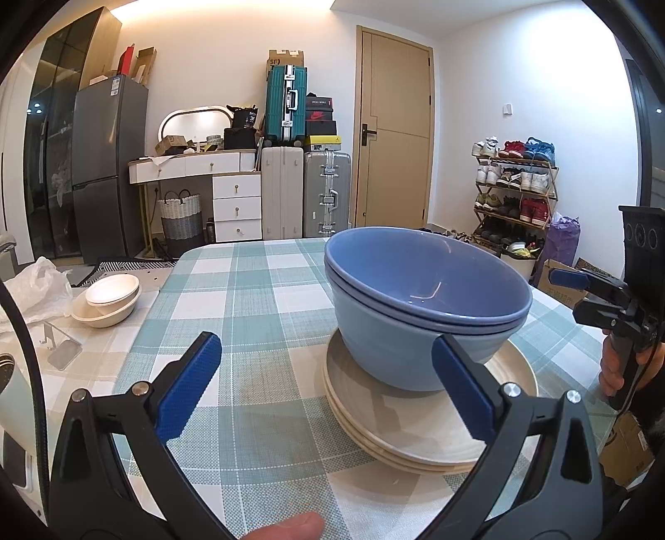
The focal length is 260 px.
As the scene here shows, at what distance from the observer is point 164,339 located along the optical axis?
1.005 feet

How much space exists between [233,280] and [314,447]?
1.268ft

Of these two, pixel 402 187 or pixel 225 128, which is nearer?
pixel 225 128

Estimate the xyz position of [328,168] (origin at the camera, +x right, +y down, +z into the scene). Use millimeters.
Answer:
(22, -764, 2085)

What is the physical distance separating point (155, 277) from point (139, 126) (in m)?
1.469

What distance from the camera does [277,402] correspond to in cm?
23.7

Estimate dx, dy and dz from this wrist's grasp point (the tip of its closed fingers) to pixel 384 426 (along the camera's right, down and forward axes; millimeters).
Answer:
(54, 119, 62)

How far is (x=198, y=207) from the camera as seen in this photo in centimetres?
202.1

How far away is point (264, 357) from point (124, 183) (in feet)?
7.258

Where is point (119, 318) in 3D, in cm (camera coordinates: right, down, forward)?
(-47.6, 13.9, 43.3)

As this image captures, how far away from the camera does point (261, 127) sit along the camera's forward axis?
2126 millimetres

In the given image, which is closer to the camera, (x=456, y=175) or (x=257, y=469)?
(x=257, y=469)

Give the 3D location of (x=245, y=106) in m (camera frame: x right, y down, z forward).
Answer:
(-0.785, -1.470, 2.072)

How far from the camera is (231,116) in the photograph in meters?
1.962

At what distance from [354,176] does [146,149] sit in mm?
2273

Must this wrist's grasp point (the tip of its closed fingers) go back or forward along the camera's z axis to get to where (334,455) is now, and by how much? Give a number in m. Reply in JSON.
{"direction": "forward", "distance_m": 0.049}

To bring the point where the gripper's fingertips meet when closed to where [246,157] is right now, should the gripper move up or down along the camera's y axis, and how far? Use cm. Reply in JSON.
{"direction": "up", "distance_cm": 87.0}

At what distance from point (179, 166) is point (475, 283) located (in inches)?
85.85

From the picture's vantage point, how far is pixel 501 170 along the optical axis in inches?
70.41

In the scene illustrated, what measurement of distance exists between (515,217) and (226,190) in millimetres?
2432

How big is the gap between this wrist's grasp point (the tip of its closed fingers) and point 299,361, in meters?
0.201

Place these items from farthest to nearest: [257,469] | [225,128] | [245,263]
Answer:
1. [225,128]
2. [245,263]
3. [257,469]

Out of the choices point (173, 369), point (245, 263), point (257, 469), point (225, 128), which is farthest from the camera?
point (225, 128)

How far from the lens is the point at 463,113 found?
2345mm

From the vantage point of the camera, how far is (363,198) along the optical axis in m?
2.894

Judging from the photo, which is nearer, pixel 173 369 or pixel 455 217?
pixel 173 369

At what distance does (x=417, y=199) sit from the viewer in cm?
310.6
